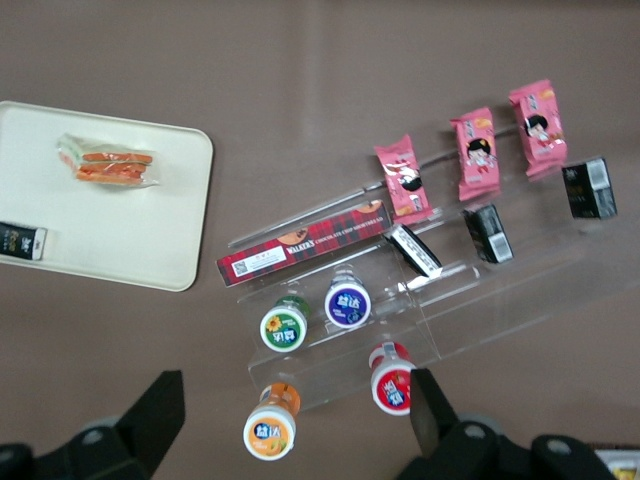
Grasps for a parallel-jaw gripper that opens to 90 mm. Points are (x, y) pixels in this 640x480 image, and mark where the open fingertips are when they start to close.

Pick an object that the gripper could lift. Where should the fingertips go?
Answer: [[502, 138], [562, 121]]

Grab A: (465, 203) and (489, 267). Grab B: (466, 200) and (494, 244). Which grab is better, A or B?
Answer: A

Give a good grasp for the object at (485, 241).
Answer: [[460, 249], [511, 225]]

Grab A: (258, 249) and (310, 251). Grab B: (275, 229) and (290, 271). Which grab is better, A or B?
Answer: B

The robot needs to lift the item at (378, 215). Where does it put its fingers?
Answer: [[296, 221], [312, 264]]

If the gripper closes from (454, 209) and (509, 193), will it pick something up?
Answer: No

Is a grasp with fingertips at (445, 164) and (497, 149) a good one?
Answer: Yes

